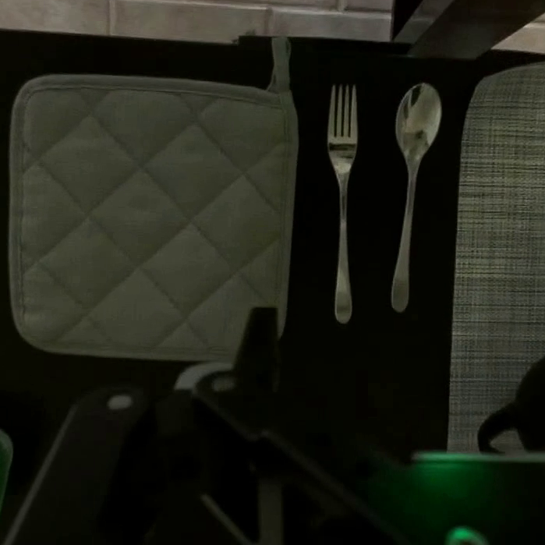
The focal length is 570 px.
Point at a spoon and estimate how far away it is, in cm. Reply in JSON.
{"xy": [420, 109], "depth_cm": 42.3}
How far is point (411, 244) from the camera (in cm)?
45.0
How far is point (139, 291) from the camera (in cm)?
44.4
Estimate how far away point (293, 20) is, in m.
1.190
